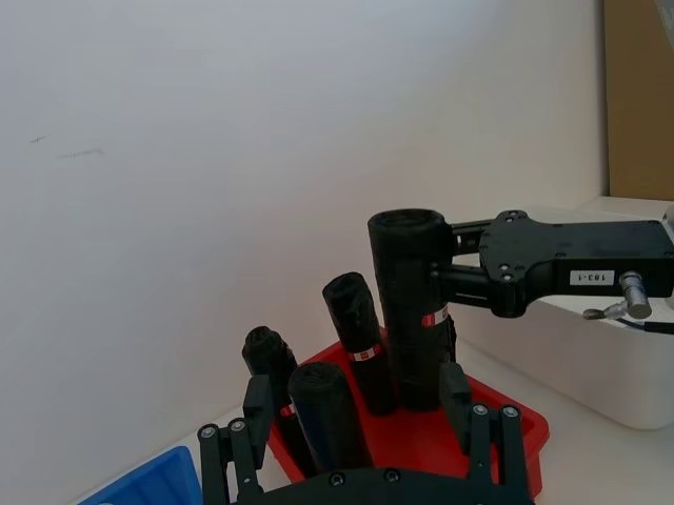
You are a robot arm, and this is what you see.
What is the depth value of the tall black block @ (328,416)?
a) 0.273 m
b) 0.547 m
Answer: a
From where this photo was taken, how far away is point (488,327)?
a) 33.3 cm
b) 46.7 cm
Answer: b
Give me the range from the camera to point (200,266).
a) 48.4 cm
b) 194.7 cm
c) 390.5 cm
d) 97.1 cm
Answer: a
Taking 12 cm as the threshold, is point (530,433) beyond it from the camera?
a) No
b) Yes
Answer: b
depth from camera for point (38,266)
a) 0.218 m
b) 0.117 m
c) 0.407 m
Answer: c
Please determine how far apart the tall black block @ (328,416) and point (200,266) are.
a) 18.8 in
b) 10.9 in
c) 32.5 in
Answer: b
